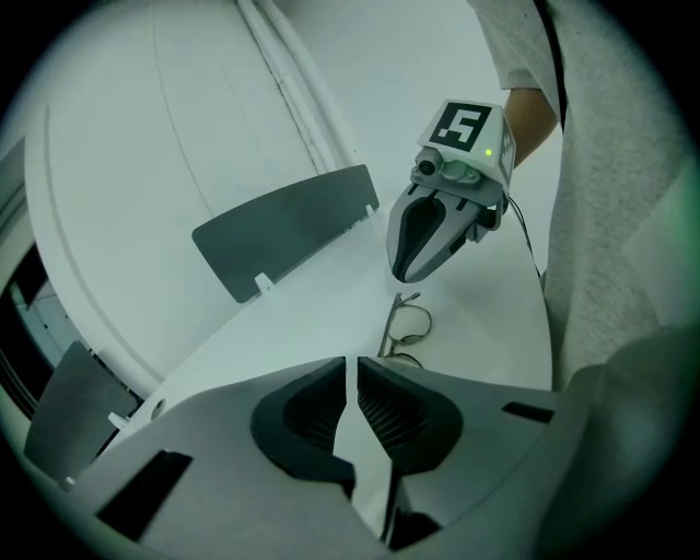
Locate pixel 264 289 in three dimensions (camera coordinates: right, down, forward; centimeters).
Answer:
(-25.5, 3.2, 45.7)

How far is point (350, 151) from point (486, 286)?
890 millimetres

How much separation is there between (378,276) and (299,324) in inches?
6.84

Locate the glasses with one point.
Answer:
(415, 324)

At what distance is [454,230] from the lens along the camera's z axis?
139 mm

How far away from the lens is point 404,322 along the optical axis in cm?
20.4

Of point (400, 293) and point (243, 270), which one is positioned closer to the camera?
point (400, 293)

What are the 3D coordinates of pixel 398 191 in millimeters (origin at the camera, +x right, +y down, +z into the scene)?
(281, -507, 883)

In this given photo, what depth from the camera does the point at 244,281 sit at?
42.0cm

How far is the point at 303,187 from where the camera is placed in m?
0.523

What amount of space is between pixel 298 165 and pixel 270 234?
0.411 meters

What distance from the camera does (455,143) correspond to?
11.2cm

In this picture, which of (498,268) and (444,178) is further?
(498,268)

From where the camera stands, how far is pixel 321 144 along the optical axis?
24.21 inches

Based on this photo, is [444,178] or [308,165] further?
[308,165]

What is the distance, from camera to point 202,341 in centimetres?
41.5

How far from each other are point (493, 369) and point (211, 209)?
2.381ft

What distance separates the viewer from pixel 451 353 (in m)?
0.144
